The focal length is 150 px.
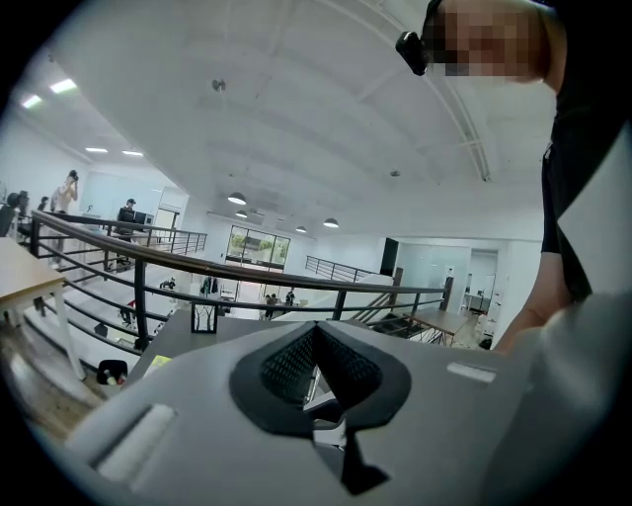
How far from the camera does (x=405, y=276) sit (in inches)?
195.17

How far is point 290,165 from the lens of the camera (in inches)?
155.53

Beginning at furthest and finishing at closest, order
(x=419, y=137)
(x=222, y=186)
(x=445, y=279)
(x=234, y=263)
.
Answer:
(x=234, y=263) → (x=222, y=186) → (x=445, y=279) → (x=419, y=137)

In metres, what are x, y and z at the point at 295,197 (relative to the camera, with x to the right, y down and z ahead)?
(-0.780, -2.072, 5.659)

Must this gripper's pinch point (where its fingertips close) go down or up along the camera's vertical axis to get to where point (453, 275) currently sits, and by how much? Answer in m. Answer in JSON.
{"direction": "down", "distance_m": 0.496}

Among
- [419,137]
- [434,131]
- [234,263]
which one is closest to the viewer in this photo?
[434,131]

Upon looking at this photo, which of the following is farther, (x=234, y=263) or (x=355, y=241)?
(x=234, y=263)

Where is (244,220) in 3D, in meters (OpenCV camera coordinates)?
(-3.280, -1.328, 6.427)

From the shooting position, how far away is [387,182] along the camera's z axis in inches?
149.22

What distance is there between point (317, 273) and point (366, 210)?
319.8 cm

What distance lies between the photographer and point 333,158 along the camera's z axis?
3.372 metres

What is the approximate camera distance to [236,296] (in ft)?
19.469

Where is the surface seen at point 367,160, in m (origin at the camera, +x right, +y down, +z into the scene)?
(1.242, -2.118, 3.126)

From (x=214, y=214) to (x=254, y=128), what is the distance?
4.508 m

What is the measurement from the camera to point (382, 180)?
3765 millimetres

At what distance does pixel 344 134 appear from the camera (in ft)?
8.287

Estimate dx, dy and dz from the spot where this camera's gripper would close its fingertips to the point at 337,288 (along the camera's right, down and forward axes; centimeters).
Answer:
(16.1, 24.7, 102.2)

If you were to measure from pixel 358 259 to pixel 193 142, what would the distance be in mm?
5935

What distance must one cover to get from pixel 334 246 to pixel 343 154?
369.3cm

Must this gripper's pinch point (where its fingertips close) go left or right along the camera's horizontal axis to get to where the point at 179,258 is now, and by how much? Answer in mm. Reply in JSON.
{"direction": "left", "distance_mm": 772}

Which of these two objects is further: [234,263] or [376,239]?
[234,263]

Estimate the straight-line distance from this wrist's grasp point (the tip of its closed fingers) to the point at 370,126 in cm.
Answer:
320.9

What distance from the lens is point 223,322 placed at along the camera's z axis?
62.9 cm

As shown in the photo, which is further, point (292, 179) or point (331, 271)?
point (331, 271)

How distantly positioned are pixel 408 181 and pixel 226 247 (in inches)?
288.38

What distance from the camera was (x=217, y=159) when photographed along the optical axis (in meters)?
3.774

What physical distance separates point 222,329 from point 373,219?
4.886 metres
